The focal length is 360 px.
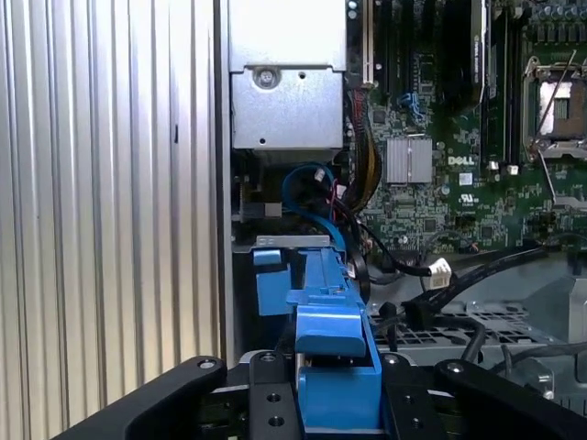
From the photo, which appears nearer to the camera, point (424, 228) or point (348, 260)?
point (348, 260)

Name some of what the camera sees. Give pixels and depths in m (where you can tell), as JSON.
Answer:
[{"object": "white plug", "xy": [439, 271], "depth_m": 0.231}, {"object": "blue wire", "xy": [285, 188]}, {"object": "blue carrier", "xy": [326, 316], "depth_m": 0.112}]

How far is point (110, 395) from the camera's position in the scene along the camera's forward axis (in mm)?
374

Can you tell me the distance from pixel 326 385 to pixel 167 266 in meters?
0.303

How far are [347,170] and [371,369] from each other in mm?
240

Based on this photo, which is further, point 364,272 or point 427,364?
point 427,364

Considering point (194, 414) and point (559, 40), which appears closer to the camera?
point (194, 414)

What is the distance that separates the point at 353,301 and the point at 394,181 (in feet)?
0.783

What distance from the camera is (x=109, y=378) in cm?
37.3

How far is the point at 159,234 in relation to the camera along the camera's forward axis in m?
0.370

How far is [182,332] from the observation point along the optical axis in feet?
1.231

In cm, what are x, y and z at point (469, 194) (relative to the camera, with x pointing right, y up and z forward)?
(17.2, 2.9, 35.5)

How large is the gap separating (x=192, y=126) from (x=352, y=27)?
181 mm

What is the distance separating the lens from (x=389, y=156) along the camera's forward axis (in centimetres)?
34.3

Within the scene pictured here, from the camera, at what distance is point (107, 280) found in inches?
14.48

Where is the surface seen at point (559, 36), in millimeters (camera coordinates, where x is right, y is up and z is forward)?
(255, 180, 344)

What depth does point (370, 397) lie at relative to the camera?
10.1cm

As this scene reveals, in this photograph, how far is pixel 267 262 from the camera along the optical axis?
21.4 cm
